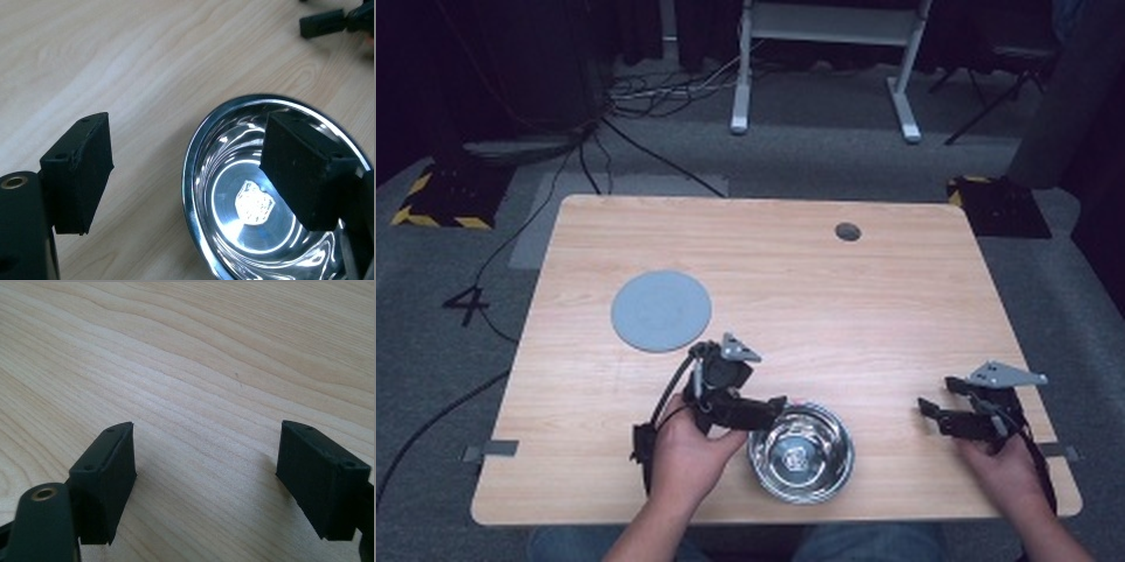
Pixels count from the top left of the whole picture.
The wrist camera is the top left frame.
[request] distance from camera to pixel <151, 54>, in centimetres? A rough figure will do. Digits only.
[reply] 23
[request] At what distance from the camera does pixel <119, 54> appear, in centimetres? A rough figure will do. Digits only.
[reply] 22
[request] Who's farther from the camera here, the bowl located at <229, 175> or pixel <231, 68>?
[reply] pixel <231, 68>
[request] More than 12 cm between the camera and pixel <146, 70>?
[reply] yep
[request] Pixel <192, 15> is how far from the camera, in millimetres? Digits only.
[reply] 269
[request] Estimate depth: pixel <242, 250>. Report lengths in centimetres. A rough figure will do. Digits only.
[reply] 18
